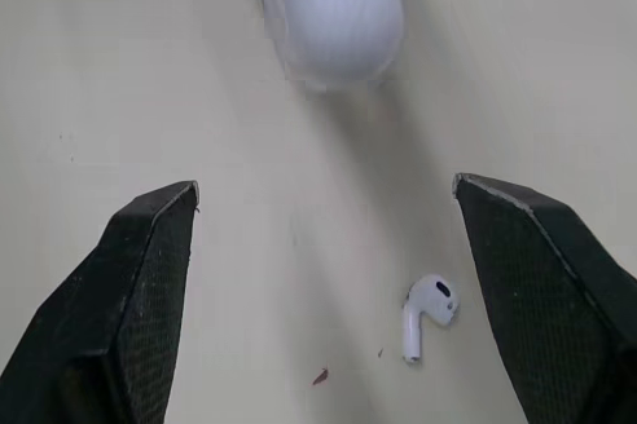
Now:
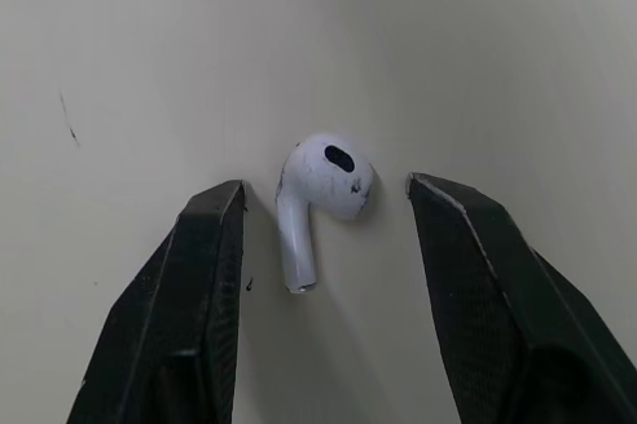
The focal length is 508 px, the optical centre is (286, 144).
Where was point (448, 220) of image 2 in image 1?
on the gripper
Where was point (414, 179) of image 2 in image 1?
on the gripper
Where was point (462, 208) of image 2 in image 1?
on the gripper
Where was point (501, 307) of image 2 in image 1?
on the gripper
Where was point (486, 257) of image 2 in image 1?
on the gripper
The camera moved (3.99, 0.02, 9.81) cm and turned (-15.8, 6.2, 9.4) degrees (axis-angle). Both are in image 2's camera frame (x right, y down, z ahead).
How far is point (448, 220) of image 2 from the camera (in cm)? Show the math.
Match in image 1: it moves with the camera, so can't triangulate
Depth ≈ 8.0 cm
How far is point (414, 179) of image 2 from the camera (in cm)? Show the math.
Match in image 1: it moves with the camera, so can't triangulate
Depth ≈ 9.7 cm
